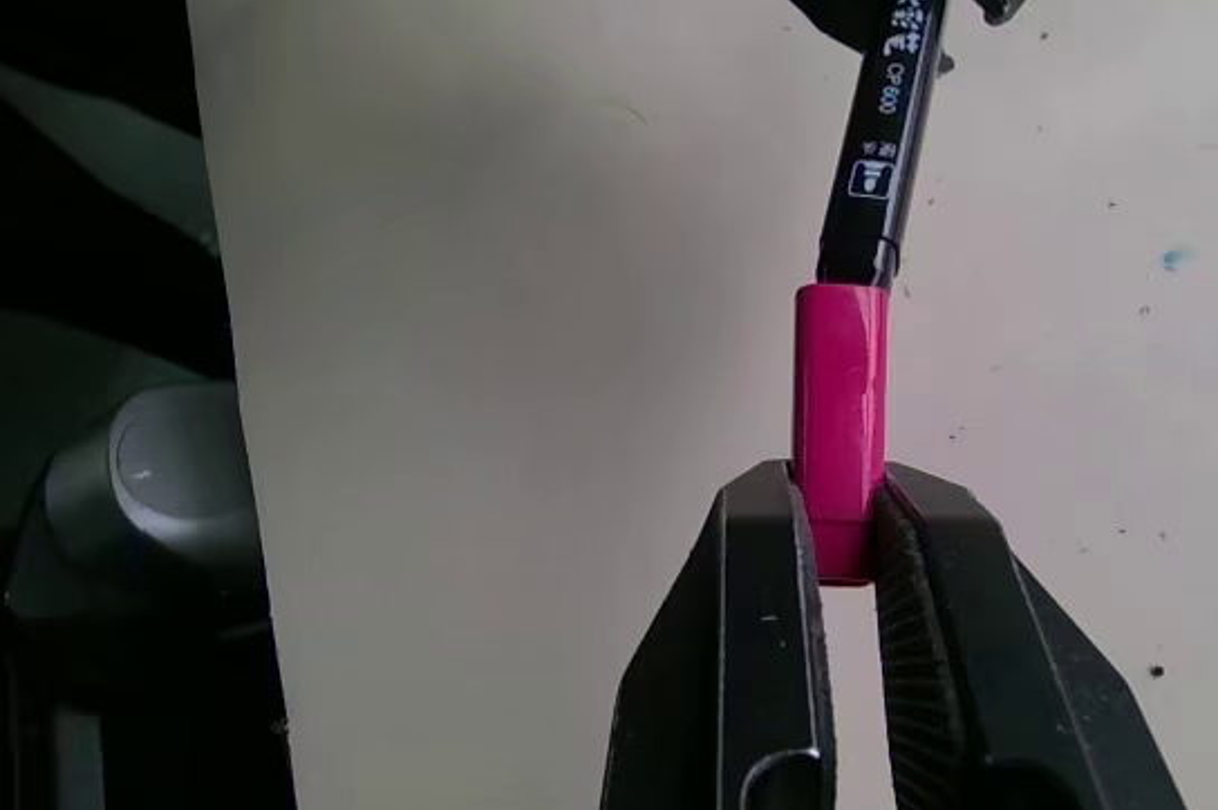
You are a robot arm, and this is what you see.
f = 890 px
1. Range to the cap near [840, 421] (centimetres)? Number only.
9.8
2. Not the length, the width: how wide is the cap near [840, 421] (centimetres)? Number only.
1.0
